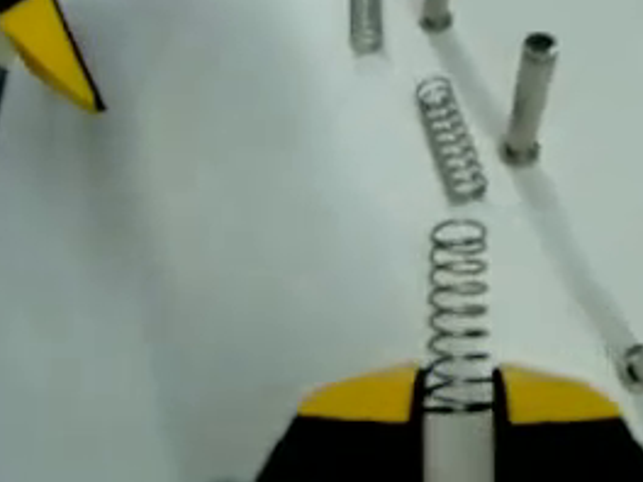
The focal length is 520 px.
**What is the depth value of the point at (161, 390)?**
6.9 in

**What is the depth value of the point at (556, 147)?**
7.3 in

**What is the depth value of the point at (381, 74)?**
8.6 in

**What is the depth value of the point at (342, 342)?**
6.7 in

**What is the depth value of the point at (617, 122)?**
7.2 in

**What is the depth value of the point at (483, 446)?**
5.8 in

